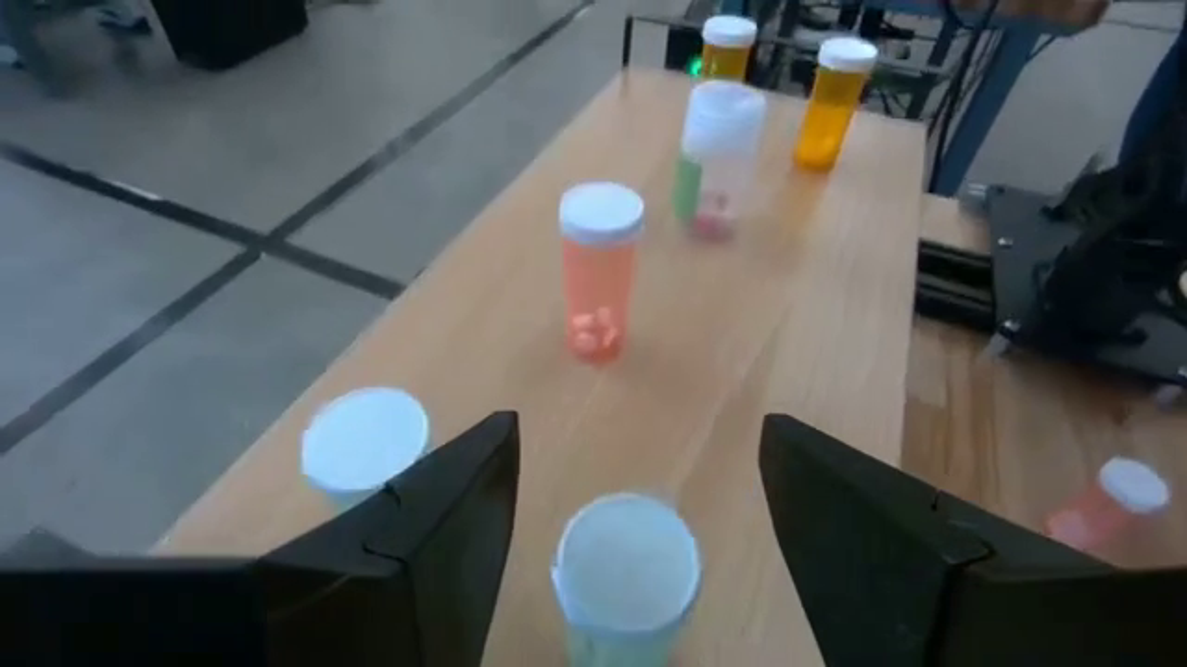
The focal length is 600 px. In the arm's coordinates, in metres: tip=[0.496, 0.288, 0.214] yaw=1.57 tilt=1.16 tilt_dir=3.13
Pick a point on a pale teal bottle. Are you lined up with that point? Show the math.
Pale teal bottle: pixel (627, 567)
Spot straight below the gripper: (633, 606)
Offset right in the picture ≈ -0.005 m
Offset up in the picture ≈ -0.017 m, after correcting for the viewing angle (in raw pixels, the point is above the landing spot)
Picture right, in the arm's axes = (cos(yaw), sin(yaw)) = (cos(1.57), sin(1.57)) = (0.001, 1.000)
Picture up, in the arm's axes = (-sin(yaw), cos(yaw)) = (-1.000, 0.001)
Move = offset right × picture right + offset up × picture up = -0.005 × (0.001, 1.000) + (-0.017) × (-1.000, 0.001) = (0.017, -0.005) m
Target = tip + move = (0.496, 0.288) + (0.017, -0.005) = (0.513, 0.283) m
Distance to move = √(0.017² + (-0.005)²) = 0.018 m
Lined up (within 0.02 m)? 0.018 < 0.02, so yes
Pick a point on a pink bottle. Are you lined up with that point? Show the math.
Pink bottle: pixel (598, 269)
Spot straight below the gripper: (633, 606)
Offset right in the picture ≈ -0.010 m
Offset up in the picture ≈ 0.092 m
Picture right, in the arm's axes = (cos(yaw), sin(yaw)) = (cos(1.57), sin(1.57)) = (0.001, 1.000)
Picture up, in the arm's axes = (-sin(yaw), cos(yaw)) = (-1.000, 0.001)
Move = offset right × picture right + offset up × picture up = -0.010 × (0.001, 1.000) + 0.092 × (-1.000, 0.001) = (-0.092, -0.010) m
Target = tip + move = (0.496, 0.288) + (-0.092, -0.010) = (0.404, 0.278) m
Distance to move = √((-0.092)² + (-0.010)²) = 0.093 m
Lined up (within 0.02 m)? 0.093 ≥ 0.02, so no
